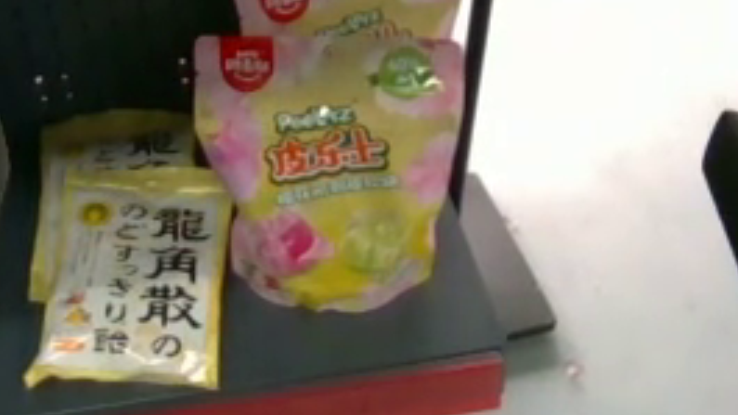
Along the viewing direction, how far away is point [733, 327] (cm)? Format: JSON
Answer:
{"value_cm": 139.4}
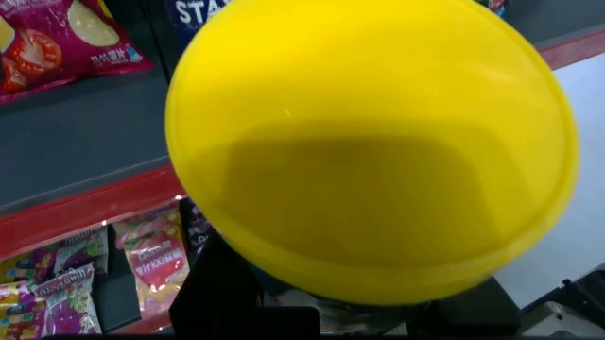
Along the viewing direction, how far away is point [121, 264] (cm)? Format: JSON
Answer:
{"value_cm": 64.8}
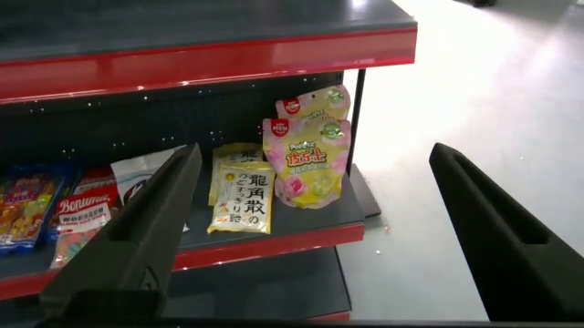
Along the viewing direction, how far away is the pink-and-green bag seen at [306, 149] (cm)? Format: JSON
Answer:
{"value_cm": 58.6}
